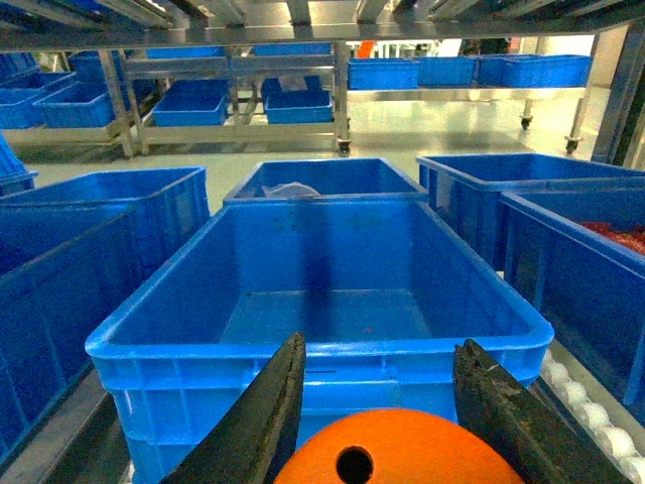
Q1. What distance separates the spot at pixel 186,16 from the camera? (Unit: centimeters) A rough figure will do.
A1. about 92 cm

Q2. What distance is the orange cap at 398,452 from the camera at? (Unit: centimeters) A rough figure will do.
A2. about 6 cm

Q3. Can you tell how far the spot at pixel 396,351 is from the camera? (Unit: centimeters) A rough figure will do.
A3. about 26 cm

